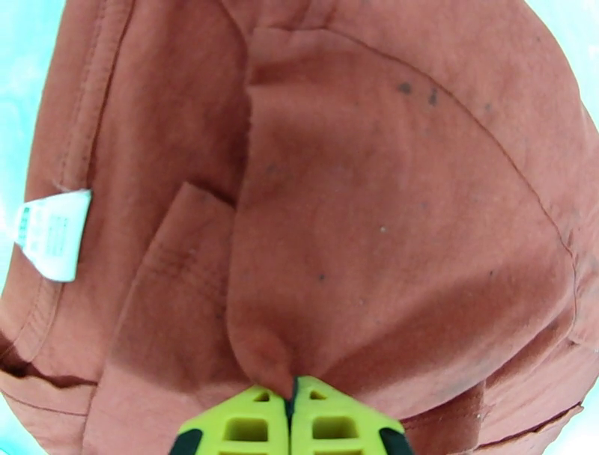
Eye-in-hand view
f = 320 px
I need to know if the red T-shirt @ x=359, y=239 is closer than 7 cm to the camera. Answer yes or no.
No.

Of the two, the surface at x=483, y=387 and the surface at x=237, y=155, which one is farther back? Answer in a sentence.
It's the surface at x=483, y=387.

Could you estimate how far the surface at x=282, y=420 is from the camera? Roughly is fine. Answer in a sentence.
It's 6 cm away.

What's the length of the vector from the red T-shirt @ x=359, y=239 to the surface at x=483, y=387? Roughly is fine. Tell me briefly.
Best guess: 10 cm.

